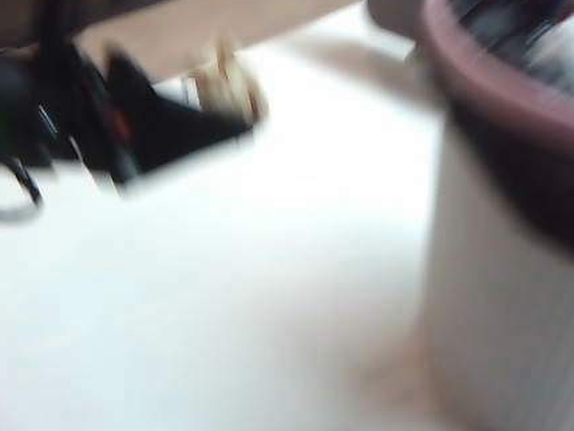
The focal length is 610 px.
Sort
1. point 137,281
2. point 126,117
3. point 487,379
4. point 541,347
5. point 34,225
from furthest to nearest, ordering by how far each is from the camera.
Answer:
1. point 34,225
2. point 137,281
3. point 487,379
4. point 541,347
5. point 126,117

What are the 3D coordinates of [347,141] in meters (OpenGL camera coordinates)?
(0.070, 0.086, -0.705)

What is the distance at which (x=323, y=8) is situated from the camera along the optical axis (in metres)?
3.03

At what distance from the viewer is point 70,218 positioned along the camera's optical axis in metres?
0.61

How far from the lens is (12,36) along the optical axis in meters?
2.70

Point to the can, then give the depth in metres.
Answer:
(570,285), 0.297 metres

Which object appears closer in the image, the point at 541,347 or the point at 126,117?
the point at 126,117

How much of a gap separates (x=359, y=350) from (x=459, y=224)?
0.17 metres

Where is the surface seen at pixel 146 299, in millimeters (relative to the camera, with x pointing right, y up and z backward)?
(-122, -72, -525)

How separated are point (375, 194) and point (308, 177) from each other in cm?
7.6

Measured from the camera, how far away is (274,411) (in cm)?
43.9

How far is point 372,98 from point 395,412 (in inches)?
17.79

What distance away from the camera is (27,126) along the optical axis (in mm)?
272

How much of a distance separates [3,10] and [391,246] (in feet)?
8.57

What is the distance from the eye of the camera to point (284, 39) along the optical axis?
92.0 centimetres

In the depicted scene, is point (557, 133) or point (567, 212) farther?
point (567, 212)

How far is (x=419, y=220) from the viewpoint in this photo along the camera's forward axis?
0.59 metres

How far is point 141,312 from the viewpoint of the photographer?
0.51 meters
